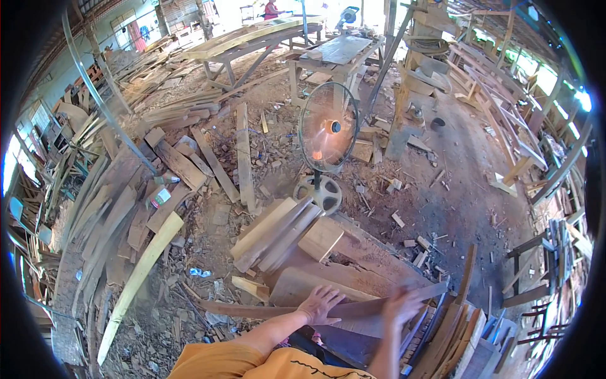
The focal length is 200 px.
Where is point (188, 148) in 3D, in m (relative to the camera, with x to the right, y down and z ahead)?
(-1.268, -0.457, 1.840)

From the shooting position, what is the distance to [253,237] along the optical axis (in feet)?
2.339

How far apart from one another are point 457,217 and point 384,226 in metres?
0.774

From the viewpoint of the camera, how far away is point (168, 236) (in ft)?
4.583

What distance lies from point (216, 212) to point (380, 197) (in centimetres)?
141.2

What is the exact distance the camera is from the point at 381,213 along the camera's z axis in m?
1.452

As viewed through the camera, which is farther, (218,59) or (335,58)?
(218,59)

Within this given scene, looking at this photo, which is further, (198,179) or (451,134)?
(451,134)

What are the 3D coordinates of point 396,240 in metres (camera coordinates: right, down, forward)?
(0.721, 0.384, 1.348)

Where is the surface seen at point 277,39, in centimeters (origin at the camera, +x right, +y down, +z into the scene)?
(-37.9, -223.5, 222.8)

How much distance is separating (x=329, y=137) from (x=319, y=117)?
94.0cm

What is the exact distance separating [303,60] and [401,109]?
956mm

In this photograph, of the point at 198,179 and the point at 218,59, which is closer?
the point at 198,179

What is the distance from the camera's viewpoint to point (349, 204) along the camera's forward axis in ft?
4.958

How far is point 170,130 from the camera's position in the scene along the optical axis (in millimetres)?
2095

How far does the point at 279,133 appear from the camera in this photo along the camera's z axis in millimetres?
1956

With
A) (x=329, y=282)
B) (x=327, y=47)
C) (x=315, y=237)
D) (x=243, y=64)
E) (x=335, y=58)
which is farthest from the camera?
(x=243, y=64)

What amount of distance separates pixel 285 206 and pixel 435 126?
7.585ft

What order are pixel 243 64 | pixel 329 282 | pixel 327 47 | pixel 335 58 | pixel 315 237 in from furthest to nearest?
pixel 243 64 > pixel 327 47 > pixel 335 58 > pixel 315 237 > pixel 329 282

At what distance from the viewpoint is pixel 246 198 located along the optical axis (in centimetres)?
154.0

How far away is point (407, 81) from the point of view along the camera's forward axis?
977 millimetres

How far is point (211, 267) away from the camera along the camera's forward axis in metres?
1.340

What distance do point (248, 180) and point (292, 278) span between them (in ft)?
3.905
